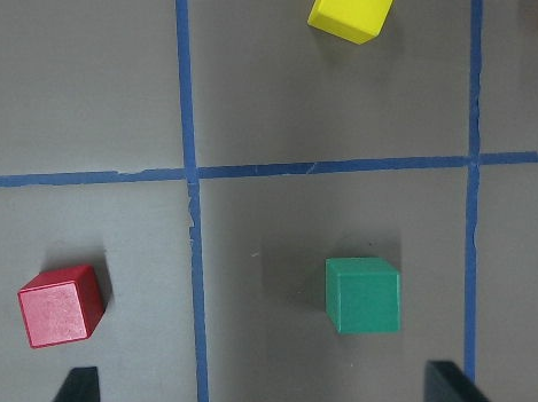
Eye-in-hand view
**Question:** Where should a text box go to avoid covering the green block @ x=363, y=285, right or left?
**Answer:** left

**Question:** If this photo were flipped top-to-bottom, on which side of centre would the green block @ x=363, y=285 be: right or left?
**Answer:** right

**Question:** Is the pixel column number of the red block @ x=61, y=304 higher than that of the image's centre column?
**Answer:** no

